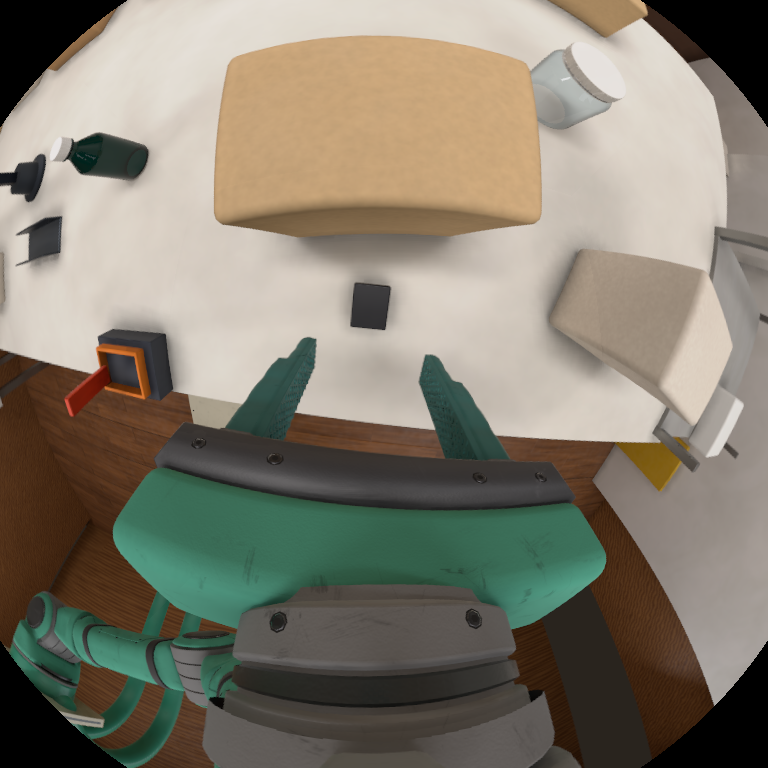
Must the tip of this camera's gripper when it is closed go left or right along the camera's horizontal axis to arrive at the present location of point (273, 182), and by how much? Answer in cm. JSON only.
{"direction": "left", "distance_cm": 4.3}

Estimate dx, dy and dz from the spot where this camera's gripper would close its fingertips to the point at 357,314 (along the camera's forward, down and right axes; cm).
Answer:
(8.9, -5.8, -1.8)

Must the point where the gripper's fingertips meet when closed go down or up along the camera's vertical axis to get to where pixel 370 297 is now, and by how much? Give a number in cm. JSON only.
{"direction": "up", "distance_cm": 7.5}

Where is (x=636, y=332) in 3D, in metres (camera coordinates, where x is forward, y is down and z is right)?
(0.181, -0.048, 0.235)

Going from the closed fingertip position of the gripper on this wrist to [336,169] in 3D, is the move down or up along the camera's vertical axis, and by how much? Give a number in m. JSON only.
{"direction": "up", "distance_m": 0.084}

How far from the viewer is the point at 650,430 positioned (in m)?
0.445

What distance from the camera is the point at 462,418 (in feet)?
0.422

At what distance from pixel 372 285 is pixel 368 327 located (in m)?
0.047

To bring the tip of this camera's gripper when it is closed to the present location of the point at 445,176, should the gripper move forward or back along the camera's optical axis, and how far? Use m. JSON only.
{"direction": "back", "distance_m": 0.101}

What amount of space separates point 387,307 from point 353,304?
37 mm

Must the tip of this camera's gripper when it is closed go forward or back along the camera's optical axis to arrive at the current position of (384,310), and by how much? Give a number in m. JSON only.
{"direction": "forward", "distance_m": 0.089}

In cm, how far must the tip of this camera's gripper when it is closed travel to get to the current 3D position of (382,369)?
14.0

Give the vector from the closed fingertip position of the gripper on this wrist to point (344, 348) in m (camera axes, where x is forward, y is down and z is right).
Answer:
(0.125, -0.025, -0.037)

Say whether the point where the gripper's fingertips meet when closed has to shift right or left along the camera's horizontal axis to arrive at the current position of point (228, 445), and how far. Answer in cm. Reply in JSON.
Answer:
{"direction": "left", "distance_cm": 3.3}

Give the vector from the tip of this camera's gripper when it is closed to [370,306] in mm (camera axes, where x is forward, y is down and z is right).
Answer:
(86, -66, -4)

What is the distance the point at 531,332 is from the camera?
1.089ft

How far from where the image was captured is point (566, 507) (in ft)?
0.216

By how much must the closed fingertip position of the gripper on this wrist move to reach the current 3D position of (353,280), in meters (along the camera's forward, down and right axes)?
(0.089, -0.099, -0.023)

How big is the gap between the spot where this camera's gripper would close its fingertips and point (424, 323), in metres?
0.140

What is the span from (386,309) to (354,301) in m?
0.036
